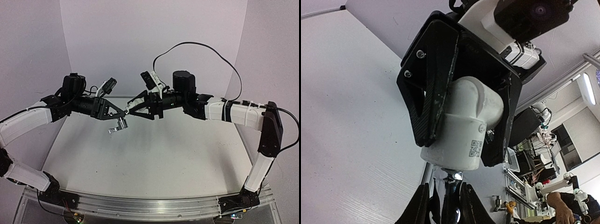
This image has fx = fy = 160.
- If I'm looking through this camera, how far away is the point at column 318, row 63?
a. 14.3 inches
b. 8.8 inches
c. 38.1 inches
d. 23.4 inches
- a.
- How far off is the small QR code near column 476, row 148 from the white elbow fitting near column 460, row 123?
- 0.7 inches
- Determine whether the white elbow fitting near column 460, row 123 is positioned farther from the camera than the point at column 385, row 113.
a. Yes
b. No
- b.
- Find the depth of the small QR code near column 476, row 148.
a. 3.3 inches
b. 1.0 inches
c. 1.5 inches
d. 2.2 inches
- a.
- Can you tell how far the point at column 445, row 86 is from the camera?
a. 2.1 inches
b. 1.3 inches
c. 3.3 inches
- c.
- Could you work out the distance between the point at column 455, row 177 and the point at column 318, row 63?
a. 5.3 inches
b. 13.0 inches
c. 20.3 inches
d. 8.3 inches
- c.
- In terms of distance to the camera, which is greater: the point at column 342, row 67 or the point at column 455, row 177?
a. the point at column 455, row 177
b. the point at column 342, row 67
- b.
